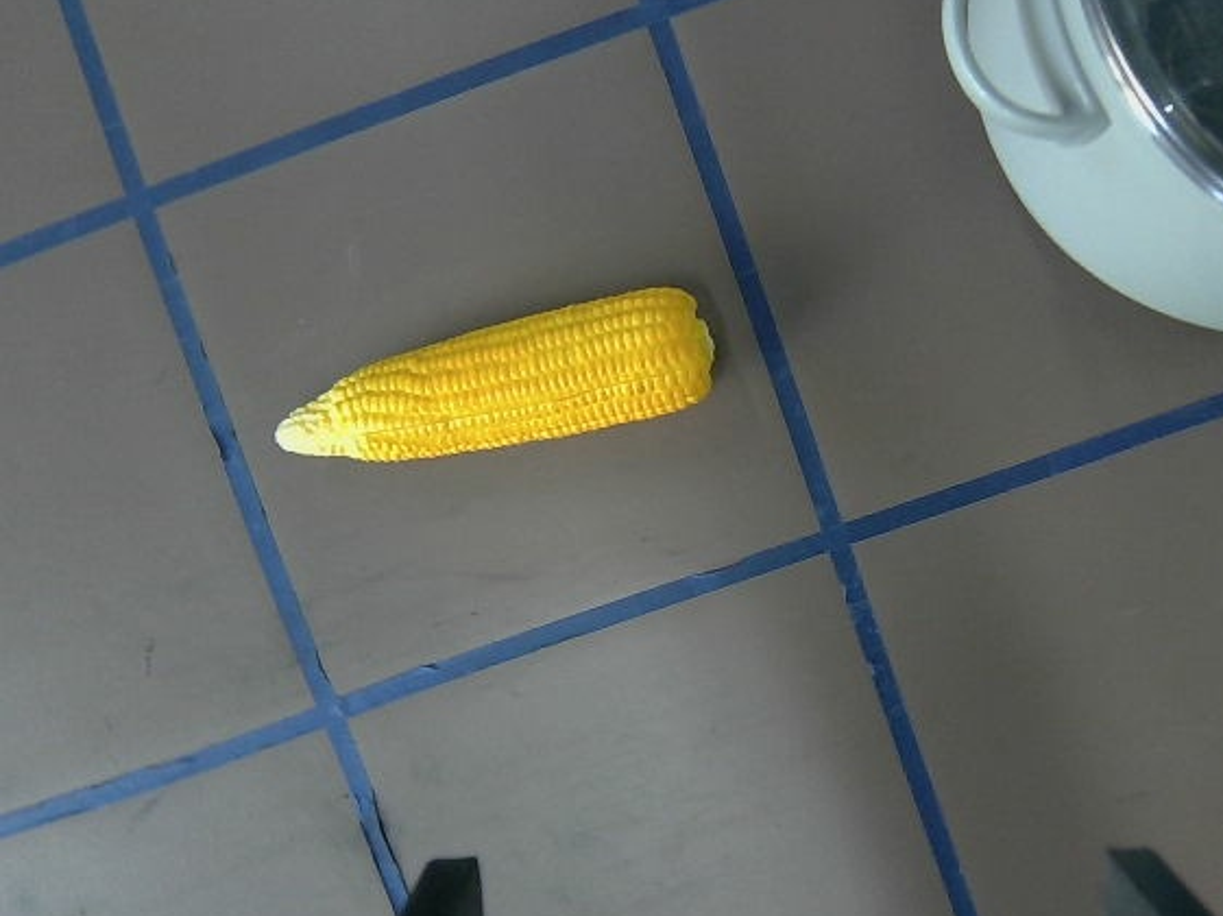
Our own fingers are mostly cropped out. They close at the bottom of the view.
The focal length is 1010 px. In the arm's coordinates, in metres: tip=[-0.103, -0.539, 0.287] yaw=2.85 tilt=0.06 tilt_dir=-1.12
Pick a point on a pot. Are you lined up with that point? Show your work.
Pot: at (1193, 138)
Going straight down, the gripper lands at: (760, 606)
Error right in the picture ≈ 0.125 m
Error up in the picture ≈ 0.158 m
Picture right, in the arm's axes = (cos(yaw), sin(yaw)) = (cos(2.85), sin(2.85)) = (-0.958, 0.287)
Picture up, in the arm's axes = (-sin(yaw), cos(yaw)) = (-0.287, -0.958)
Move = error right · picture right + error up · picture up = 0.125 · (-0.958, 0.287) + 0.158 · (-0.287, -0.958) = (-0.165, -0.115) m
Target = tip + move = (-0.103, -0.539) + (-0.165, -0.115) = (-0.268, -0.654) m
Distance to move = √((-0.165)² + (-0.115)²) = 0.201 m
Lined up (within 0.02 m)? 0.201 ≥ 0.02, so no
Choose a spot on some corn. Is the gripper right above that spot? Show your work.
Corn: at (618, 358)
Going straight down, the gripper lands at: (760, 606)
Error right in the picture ≈ -0.056 m
Error up in the picture ≈ 0.104 m
Picture right, in the arm's axes = (cos(yaw), sin(yaw)) = (cos(2.85), sin(2.85)) = (-0.958, 0.287)
Picture up, in the arm's axes = (-sin(yaw), cos(yaw)) = (-0.287, -0.958)
Move = error right · picture right + error up · picture up = -0.056 · (-0.958, 0.287) + 0.104 · (-0.287, -0.958) = (0.024, -0.116) m
Target = tip + move = (-0.103, -0.539) + (0.024, -0.116) = (-0.079, -0.655) m
Distance to move = √(0.024² + (-0.116)²) = 0.118 m
Lined up (within 0.02 m)? 0.118 ≥ 0.02, so no
